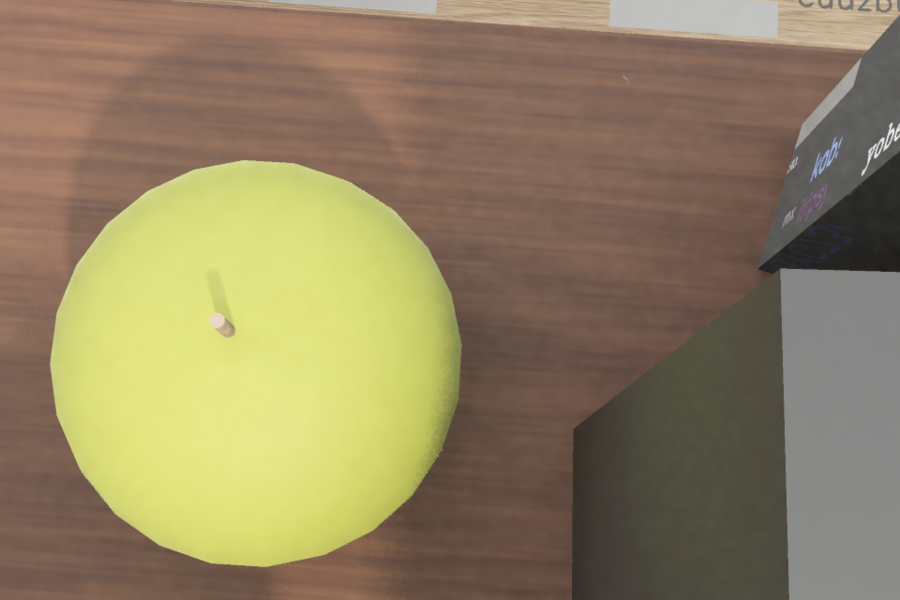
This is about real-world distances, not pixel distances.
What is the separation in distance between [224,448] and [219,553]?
27mm

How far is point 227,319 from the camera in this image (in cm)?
19.9

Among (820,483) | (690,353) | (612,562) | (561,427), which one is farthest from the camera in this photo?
(561,427)

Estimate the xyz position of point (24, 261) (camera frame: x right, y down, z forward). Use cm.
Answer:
(-10.3, -0.9, 27.8)

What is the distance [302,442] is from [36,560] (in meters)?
0.10

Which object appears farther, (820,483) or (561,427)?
(561,427)

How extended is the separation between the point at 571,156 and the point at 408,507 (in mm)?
94

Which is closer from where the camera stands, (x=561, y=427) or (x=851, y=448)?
(x=851, y=448)

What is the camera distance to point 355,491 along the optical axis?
0.685 ft

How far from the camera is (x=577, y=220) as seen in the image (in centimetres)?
28.0

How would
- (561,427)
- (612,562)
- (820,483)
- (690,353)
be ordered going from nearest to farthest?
(820,483) < (690,353) < (612,562) < (561,427)

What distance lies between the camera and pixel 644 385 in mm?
174

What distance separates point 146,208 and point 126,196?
70 millimetres

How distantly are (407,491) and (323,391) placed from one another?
3.4 cm

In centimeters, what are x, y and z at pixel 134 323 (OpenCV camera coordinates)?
(-5.5, 0.4, 20.1)

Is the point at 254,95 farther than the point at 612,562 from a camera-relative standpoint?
Yes

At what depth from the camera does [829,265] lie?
25.7 centimetres

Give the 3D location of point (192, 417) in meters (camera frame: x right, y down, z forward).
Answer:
(-0.044, 0.020, 0.198)

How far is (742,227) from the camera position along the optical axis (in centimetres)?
28.0

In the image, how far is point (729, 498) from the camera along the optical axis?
0.12 meters

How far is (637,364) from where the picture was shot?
27.3cm

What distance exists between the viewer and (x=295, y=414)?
0.20 metres

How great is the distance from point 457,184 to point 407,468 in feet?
0.29
